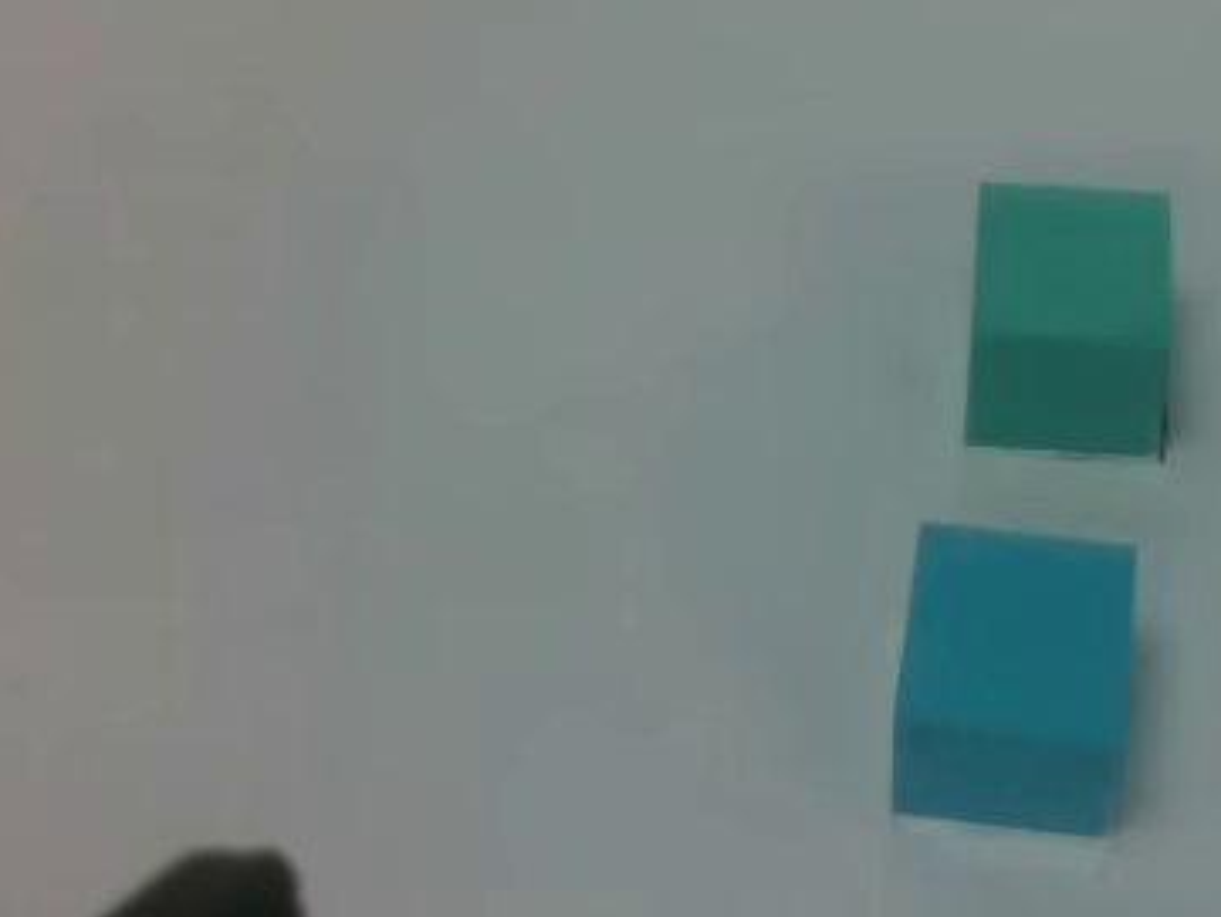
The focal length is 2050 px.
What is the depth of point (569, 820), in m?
0.377
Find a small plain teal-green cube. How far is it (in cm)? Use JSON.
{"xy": [1067, 309], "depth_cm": 41.0}
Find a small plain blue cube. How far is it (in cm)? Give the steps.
Position in the image: (1012, 678)
Opposite edges: (1002, 825), (1035, 536)
Apparent size = √((1035 − 1002)² + (825 − 536)²) = 291 px
Actual size ≈ 5.3 cm
Distance from the camera = focal length × actual size ÷ apparent size = 2050 × 5.3 ÷ 291 = 37.3 cm
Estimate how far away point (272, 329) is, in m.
0.446
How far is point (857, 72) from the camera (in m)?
0.502
